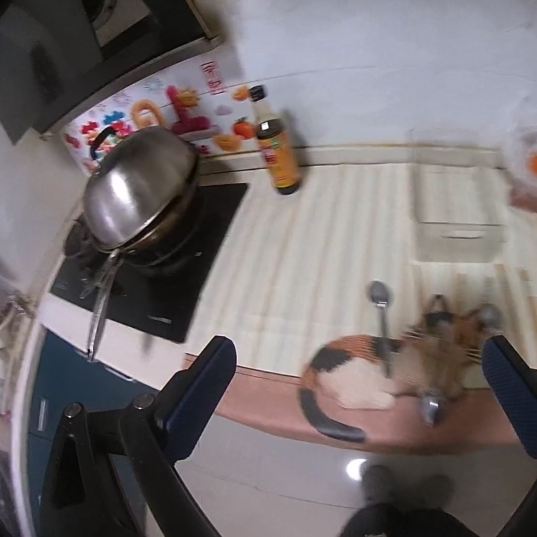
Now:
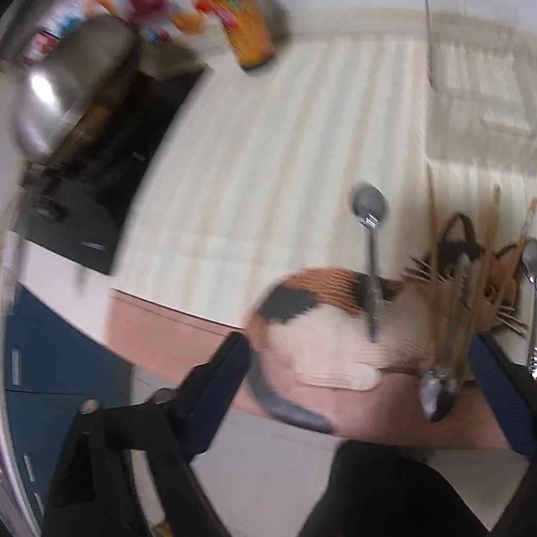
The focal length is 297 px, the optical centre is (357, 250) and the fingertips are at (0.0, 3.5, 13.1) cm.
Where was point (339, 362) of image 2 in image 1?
[368, 392]
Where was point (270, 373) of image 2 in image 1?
[321, 403]
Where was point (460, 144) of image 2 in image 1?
[435, 250]
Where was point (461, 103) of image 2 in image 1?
[433, 225]
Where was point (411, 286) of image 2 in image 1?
[409, 343]
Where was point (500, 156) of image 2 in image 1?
[462, 253]
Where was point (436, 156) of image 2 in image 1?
[421, 259]
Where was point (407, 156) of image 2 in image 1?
[402, 259]
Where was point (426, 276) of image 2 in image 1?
[418, 336]
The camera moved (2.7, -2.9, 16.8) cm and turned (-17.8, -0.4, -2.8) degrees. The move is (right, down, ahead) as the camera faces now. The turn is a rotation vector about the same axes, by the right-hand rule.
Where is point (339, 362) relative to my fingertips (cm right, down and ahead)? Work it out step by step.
Match in image 1: (368, 392)
Lens distortion: too large to triangulate
Estimated depth ≈ 25.9 cm
Right of the camera ≈ -1.6 cm
Down from the camera ≈ 10.2 cm
Offset = (right, down, depth) − fingertips = (-1.6, 10.2, 25.9) − (0.0, 3.5, 13.1) = (-1.6, 6.7, 12.8) cm
Between the fingers? no
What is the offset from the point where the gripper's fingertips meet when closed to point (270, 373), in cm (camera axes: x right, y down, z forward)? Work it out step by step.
Match in image 1: (321, 403)
Lens distortion: too large to triangulate
Estimated depth ≈ 26.0 cm
Right of the camera ≈ -8.4 cm
Down from the camera ≈ 11.8 cm
Offset = (right, down, depth) − fingertips = (-8.4, 11.8, 26.0) − (0.0, 3.5, 13.1) = (-8.4, 8.3, 12.9) cm
Between the fingers? no
